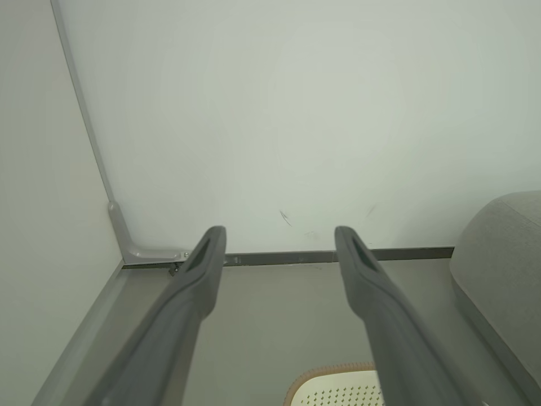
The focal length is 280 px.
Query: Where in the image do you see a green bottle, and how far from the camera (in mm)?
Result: not visible
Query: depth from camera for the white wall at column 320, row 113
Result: 716 mm
